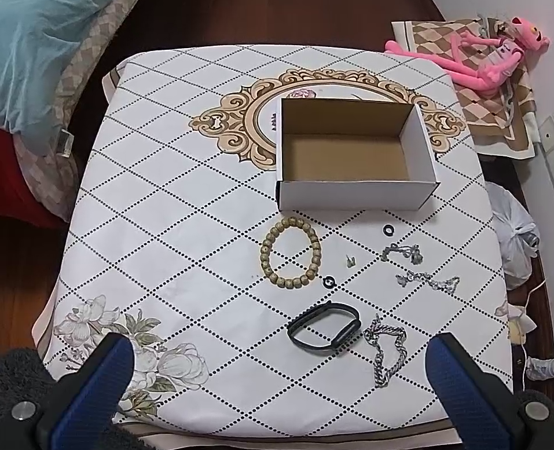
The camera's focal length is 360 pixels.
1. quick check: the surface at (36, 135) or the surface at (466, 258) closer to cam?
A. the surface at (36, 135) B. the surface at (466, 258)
B.
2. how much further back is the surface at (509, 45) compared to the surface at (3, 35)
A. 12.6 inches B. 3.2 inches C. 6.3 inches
A.
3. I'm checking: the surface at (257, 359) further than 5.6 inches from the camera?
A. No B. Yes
B.
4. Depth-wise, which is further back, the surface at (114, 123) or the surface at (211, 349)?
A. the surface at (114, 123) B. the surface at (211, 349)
A.
